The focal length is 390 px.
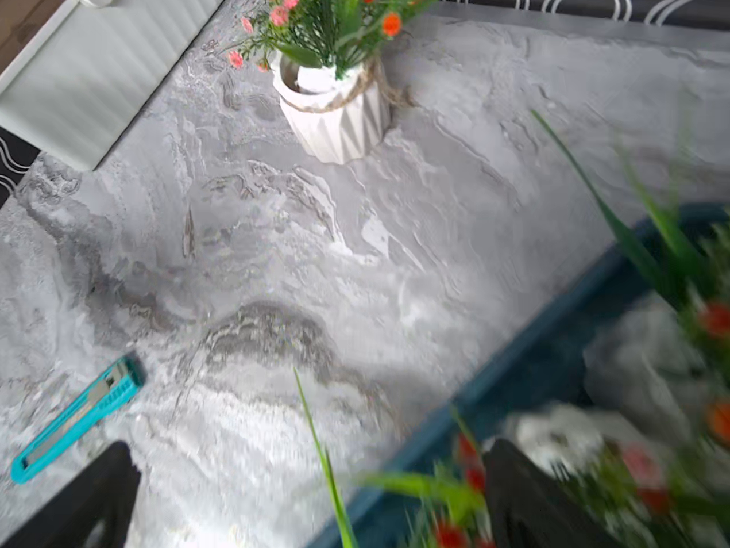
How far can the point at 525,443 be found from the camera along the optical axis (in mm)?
180

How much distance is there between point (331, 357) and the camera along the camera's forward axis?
0.984ft

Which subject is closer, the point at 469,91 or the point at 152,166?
the point at 469,91

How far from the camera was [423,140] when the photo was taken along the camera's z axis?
34.3cm

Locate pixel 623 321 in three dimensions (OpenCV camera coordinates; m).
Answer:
(0.130, 0.022, 0.220)

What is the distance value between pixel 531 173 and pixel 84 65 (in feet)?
1.411

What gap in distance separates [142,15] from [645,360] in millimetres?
501

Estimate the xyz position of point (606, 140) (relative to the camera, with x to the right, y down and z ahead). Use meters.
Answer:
(0.180, -0.095, 0.313)

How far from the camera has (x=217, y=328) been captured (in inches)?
12.76

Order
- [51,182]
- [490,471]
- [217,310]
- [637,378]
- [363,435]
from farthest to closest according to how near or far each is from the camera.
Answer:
[51,182] → [217,310] → [363,435] → [637,378] → [490,471]

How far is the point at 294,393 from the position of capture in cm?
29.7

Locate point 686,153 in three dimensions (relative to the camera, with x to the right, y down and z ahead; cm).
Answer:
(22.3, -8.0, 30.0)

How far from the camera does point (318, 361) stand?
30.1 cm

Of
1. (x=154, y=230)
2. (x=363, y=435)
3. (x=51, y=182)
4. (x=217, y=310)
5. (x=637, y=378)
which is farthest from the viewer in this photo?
(x=51, y=182)

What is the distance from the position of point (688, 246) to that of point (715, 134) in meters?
0.199

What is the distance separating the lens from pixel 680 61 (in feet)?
1.062

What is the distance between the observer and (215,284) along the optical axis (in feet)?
1.106

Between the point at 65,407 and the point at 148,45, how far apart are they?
1.185 feet

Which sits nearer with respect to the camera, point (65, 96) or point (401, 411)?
point (401, 411)

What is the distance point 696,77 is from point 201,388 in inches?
17.52

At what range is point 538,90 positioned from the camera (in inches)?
13.26

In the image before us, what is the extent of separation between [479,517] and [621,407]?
4.24 inches

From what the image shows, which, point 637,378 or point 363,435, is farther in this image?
point 363,435
